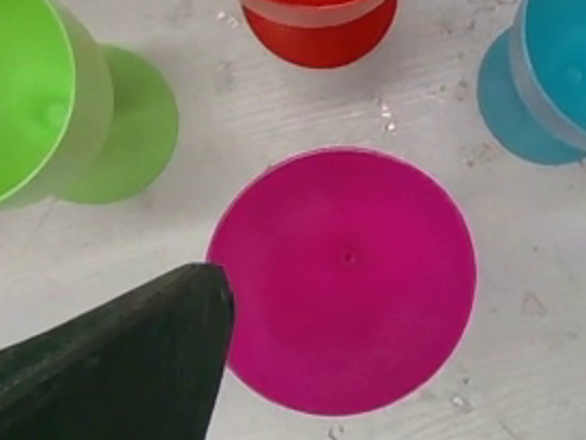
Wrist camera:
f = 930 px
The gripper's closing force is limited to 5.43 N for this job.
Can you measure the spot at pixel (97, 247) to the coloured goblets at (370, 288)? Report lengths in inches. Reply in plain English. My estimate is 8.2 in.
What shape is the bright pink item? Round, like a flat disc
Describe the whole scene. A bright pink round item sits on a worn, whitish surface, with green, red and blue goblet-like cups partly in view around it. A dark gripper finger reaches in from the lower left.
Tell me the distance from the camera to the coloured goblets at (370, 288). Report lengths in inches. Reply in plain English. That's 11.5 in.
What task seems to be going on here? Handling or arranging colourful tableware
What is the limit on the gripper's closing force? The closing force is limited to 5.43 N.
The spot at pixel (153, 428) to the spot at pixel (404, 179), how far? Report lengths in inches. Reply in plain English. I'd say 6.9 in.
